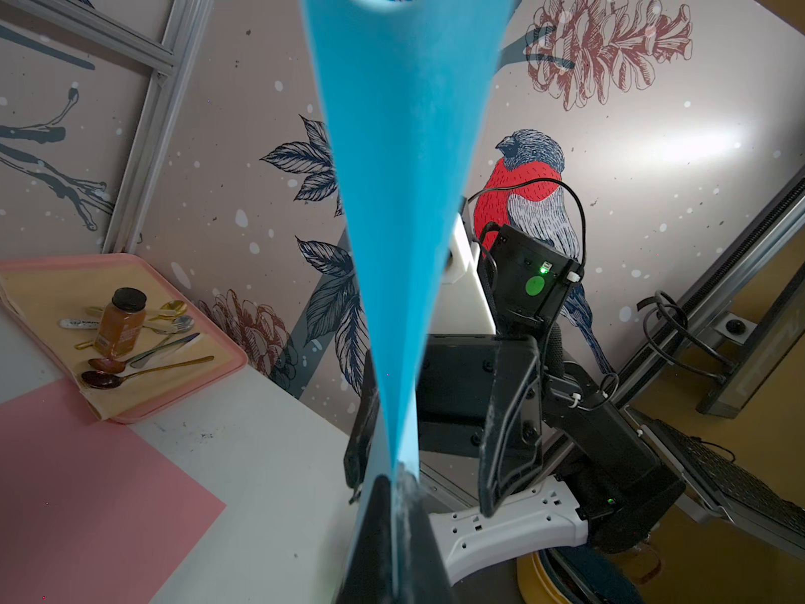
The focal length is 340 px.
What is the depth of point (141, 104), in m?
0.670
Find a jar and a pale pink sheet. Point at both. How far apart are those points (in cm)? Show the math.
Jar: at (123, 317), depth ≈ 52.5 cm
Pale pink sheet: at (53, 510), depth ≈ 37.5 cm
Offset in the image plane ≈ 19.5 cm
Depth offset = 52.5 − 37.5 = 15.0 cm
Straight-line distance = √(offset in the image plane² + depth offset²) = √(19.5² + 15.0²) = 24.6 cm
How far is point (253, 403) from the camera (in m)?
0.648
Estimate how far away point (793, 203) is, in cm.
51.2
